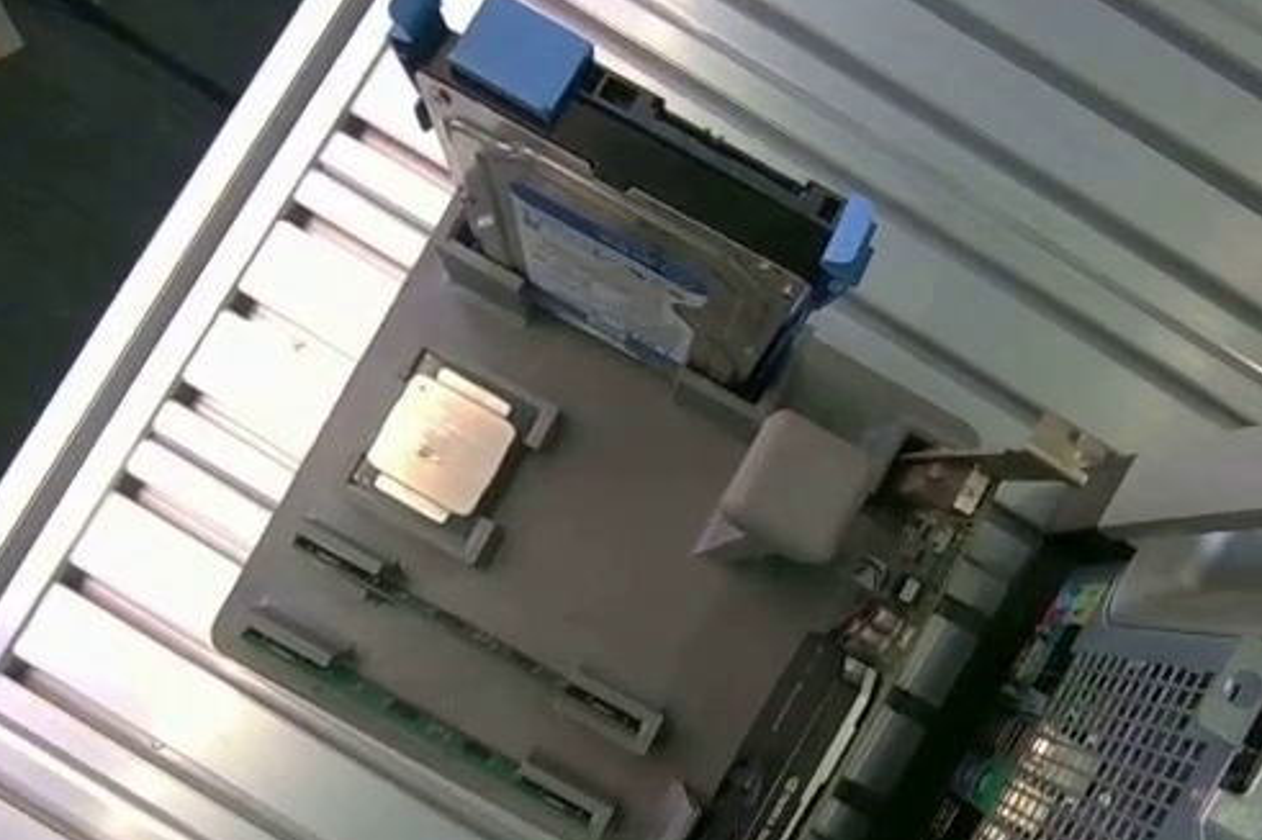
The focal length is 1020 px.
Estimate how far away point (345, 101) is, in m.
0.380
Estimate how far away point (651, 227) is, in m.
0.241
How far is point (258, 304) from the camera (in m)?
0.380
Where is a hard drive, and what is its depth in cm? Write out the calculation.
Location: (654, 235)
Opposite edges: (421, 90), (807, 314)
Size in pixels = √((807 − 421)² + (314 − 90)²) = 446 px
Actual size ≈ 10.5 cm
Distance from the camera = focal length × actual size ÷ size in pixels = 1020 × 10.5 ÷ 446 = 24.0 cm
